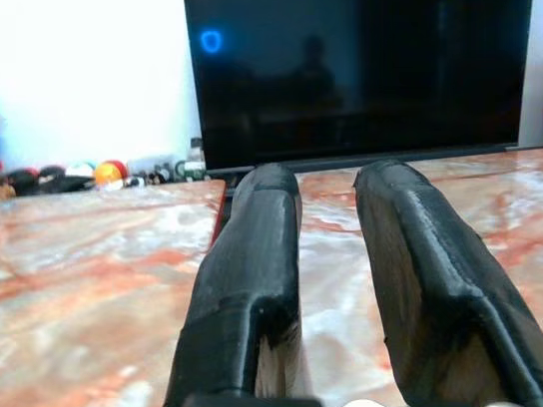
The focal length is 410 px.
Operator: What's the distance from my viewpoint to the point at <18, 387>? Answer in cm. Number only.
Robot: 34.5
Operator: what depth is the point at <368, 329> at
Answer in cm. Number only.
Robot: 38.2
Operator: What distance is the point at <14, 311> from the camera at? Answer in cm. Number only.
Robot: 45.9
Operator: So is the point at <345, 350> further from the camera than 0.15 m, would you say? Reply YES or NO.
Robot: YES
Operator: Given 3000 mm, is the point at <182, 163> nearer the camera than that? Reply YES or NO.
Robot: YES
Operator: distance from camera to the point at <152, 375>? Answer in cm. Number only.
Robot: 34.5
